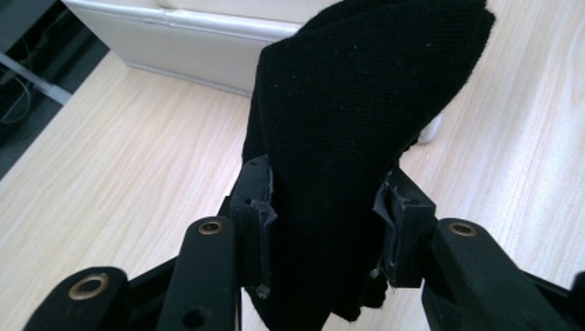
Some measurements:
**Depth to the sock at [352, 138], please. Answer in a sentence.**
The sock at [352, 138] has a depth from the camera of 79 mm.

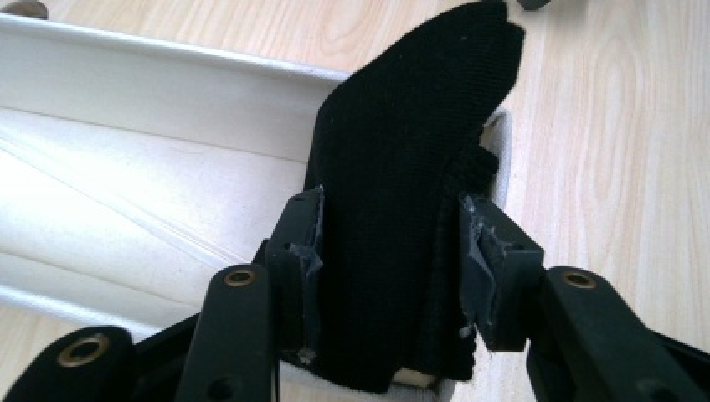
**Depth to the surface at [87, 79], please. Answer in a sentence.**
The surface at [87, 79] has a depth from the camera of 193 mm.

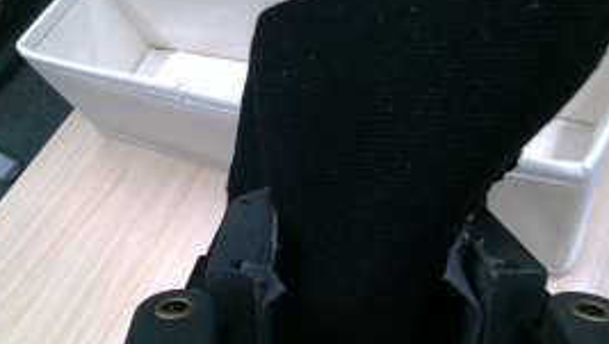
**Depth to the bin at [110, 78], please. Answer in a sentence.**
The bin at [110, 78] has a depth from the camera of 334 mm.

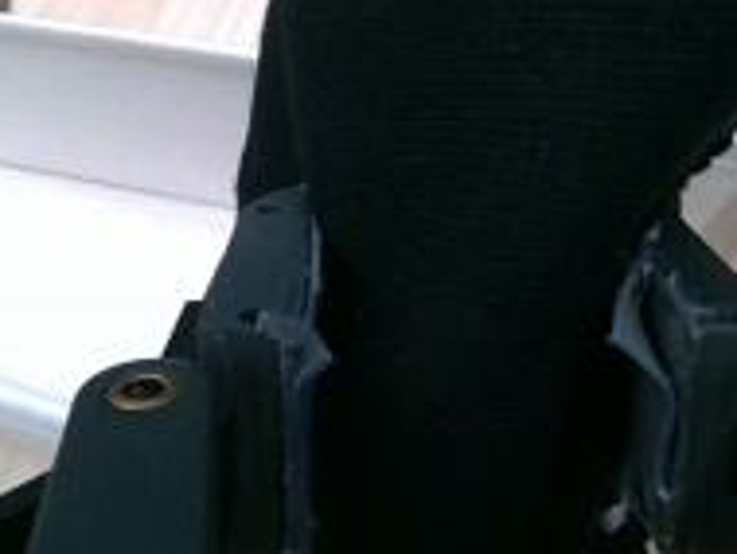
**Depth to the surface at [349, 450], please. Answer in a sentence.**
The surface at [349, 450] has a depth from the camera of 95 mm.

